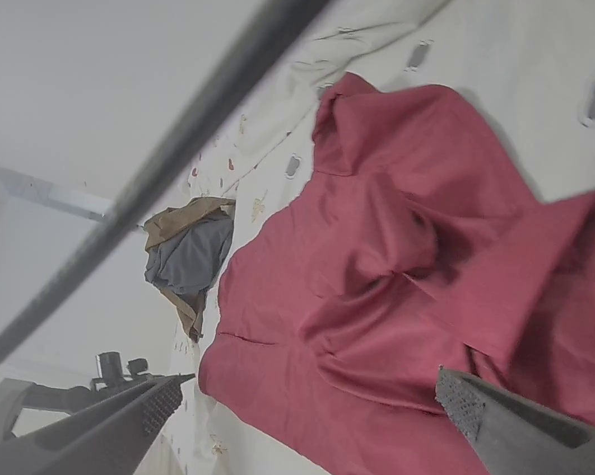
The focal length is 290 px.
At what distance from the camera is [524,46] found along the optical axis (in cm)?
16.5

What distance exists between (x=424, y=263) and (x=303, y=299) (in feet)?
0.648

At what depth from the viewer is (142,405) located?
2.82 inches

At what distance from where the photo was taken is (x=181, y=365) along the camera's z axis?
97.0 cm

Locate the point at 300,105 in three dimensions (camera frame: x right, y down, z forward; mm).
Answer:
(5, -259, 541)

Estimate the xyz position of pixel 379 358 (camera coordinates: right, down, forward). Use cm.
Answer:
(5.8, 8.7, 19.6)

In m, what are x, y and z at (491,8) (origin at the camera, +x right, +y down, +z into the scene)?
(0.182, -0.218, 0.196)

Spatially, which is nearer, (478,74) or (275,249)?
(478,74)

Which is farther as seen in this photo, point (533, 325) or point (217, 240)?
point (217, 240)

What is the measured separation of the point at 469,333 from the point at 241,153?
830 mm

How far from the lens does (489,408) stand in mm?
60

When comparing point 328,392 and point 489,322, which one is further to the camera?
point 328,392

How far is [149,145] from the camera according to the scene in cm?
154.6

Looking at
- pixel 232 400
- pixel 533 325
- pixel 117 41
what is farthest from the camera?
pixel 117 41

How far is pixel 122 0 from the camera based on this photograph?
30.12 inches

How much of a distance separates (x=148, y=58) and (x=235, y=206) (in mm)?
795

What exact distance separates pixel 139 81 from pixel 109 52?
19.2 centimetres

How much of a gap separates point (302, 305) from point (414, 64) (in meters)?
0.312

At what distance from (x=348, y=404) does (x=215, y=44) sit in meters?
1.193

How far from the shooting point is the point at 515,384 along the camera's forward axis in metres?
0.109

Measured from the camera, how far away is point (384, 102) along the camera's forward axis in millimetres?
245

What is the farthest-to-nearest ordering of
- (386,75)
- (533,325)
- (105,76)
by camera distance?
(105,76) > (386,75) > (533,325)

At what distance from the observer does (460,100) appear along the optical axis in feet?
0.660
